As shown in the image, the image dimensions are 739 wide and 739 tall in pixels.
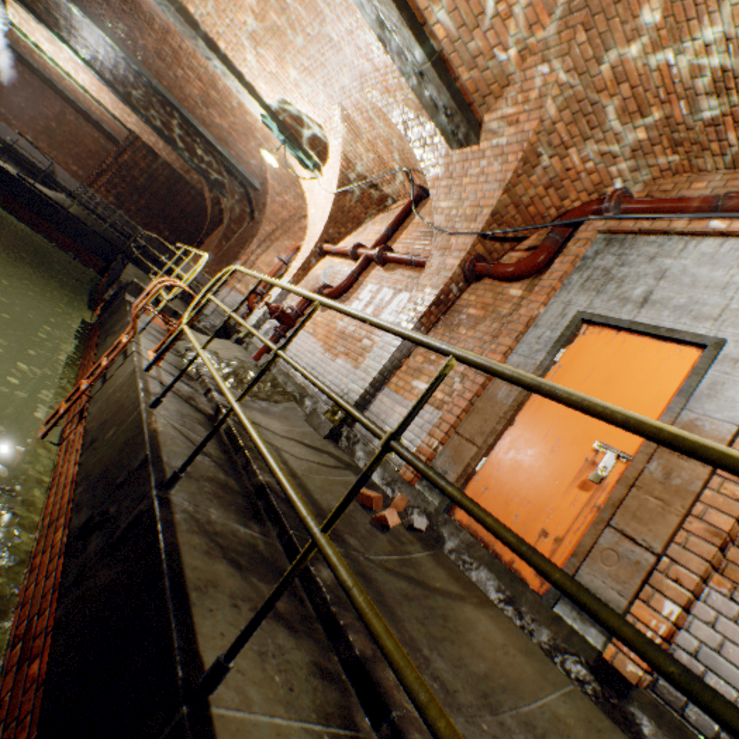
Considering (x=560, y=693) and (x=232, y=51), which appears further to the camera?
(x=232, y=51)

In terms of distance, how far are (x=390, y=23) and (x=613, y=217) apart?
3055 mm

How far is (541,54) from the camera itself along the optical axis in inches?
162

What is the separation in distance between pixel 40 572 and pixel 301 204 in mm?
11824

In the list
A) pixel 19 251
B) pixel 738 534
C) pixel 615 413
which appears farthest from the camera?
pixel 19 251

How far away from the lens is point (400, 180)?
328 inches

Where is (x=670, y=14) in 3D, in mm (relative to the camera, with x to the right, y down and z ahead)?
(2320, -2727, 3253)

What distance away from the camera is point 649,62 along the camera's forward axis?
3636 mm

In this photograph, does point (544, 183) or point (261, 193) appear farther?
point (261, 193)

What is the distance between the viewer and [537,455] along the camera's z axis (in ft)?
11.7

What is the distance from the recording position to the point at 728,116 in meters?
3.56

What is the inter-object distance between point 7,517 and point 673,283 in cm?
543

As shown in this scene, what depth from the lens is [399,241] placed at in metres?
7.81

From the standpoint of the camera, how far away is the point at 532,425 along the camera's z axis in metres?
3.76

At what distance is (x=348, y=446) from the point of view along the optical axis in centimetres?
524

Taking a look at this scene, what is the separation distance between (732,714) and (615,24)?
4.69 meters

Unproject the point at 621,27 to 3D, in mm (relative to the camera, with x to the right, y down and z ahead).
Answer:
(2091, -2833, 3534)

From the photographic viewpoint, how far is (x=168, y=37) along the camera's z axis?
32.8 ft

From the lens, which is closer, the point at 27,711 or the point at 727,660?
the point at 27,711

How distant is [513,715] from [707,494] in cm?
164

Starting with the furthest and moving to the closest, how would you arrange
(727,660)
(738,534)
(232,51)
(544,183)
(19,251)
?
(19,251), (232,51), (544,183), (738,534), (727,660)

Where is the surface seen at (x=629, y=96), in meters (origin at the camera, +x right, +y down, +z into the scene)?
(2.40, -2.51, 3.93)

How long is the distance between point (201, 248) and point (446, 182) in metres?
18.6
